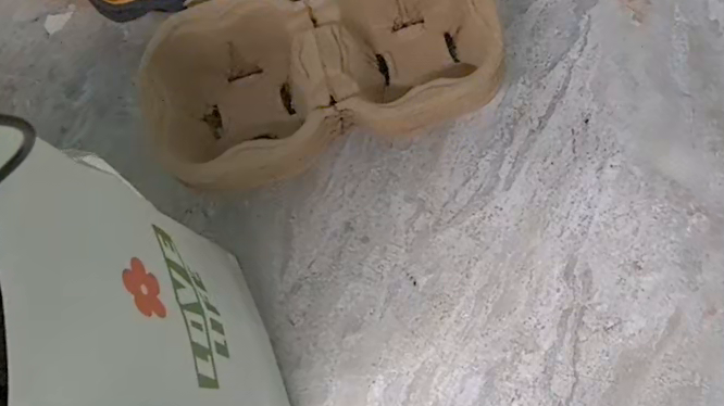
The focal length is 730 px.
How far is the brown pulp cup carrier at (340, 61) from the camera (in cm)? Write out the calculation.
Real size ≈ 22.1 cm
Edge pixels: (145, 120), (498, 14)
Apparent size = √((498 − 145)² + (120 − 14)²) = 369 px
Distance from the camera = focal length × real size / apparent size = 730 × 22.1 / 369 = 43.7 cm
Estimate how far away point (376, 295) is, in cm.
46.2
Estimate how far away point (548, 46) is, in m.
0.514
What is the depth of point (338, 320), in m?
0.457
